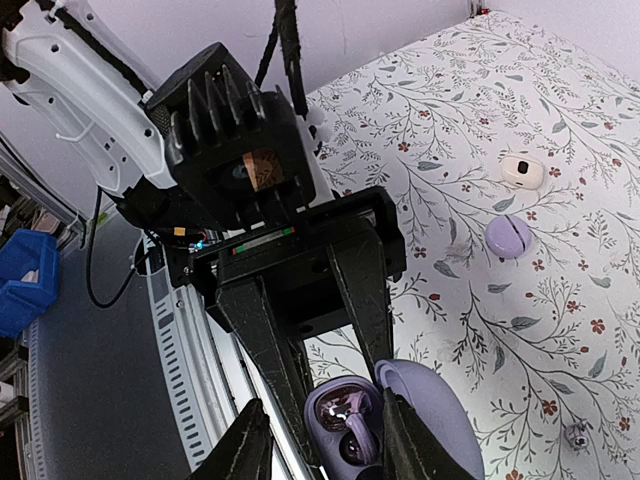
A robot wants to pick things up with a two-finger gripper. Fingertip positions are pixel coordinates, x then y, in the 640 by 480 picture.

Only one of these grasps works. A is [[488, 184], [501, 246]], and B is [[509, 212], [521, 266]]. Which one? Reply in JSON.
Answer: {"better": "B", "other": "finger_hits_object"}

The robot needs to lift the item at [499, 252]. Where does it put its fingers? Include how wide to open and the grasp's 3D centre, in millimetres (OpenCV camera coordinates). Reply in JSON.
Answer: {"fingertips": [[477, 229], [537, 250]], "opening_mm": 72, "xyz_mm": [200, 2, 330]}

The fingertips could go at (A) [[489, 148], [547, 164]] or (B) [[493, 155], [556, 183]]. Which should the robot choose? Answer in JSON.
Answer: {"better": "B", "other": "slips"}

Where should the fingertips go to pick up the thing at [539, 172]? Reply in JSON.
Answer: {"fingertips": [[491, 166], [551, 184]]}

